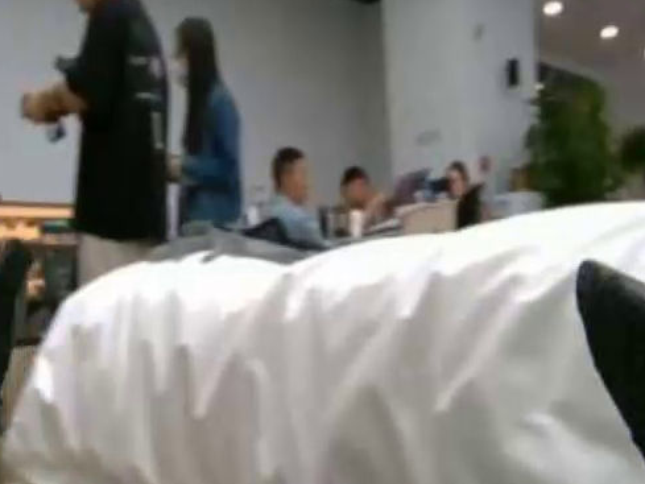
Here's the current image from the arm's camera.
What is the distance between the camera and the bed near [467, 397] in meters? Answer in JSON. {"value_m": 0.37}
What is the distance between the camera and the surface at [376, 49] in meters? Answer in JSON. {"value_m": 6.04}
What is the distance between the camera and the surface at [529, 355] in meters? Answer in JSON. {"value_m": 0.35}
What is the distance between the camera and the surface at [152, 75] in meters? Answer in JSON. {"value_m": 2.08}
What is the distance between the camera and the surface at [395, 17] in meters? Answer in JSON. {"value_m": 5.33}
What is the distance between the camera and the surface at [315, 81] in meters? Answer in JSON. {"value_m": 5.67}
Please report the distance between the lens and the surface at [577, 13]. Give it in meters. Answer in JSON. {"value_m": 5.56}
